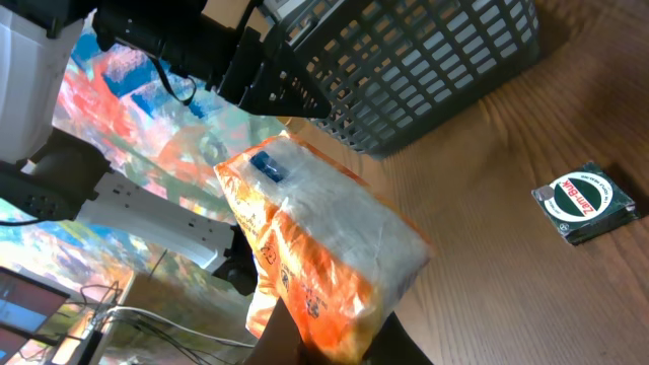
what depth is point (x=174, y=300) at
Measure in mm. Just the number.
1585
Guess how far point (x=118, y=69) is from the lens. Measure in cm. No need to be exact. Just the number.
90
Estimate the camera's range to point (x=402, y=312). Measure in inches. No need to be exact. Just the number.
17
